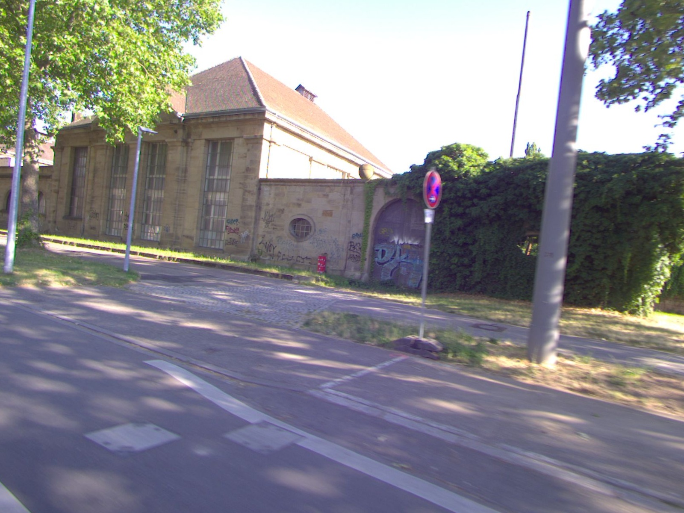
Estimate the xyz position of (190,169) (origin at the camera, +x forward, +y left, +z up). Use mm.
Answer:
(26513, 9128, 5041)

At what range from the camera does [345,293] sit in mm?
14963

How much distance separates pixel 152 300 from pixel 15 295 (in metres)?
2.95

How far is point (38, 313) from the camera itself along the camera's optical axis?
847 centimetres

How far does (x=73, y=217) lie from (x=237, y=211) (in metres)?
18.0

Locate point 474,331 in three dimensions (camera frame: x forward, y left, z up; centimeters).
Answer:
(915, -294, -162)

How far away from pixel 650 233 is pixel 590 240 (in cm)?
172

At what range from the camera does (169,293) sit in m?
11.9

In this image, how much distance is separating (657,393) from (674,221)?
9.70 m

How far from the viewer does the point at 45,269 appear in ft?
42.6

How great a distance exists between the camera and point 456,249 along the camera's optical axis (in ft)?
54.6

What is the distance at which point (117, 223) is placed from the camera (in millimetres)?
30578

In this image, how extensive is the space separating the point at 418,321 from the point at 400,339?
8.46ft

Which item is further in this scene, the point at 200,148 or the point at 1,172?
the point at 1,172

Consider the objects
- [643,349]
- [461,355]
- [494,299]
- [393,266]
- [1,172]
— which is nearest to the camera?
[461,355]

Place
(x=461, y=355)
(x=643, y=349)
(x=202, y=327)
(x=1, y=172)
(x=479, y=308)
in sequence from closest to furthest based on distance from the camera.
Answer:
1. (x=461, y=355)
2. (x=202, y=327)
3. (x=643, y=349)
4. (x=479, y=308)
5. (x=1, y=172)

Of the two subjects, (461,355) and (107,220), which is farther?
(107,220)

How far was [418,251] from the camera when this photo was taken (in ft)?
61.3

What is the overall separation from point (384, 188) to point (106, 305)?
12.5 meters

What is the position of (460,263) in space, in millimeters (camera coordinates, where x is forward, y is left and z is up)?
(16578, -4740, -250)

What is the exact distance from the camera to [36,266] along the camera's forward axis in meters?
13.5

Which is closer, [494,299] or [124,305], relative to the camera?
[124,305]

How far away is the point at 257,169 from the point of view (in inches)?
924
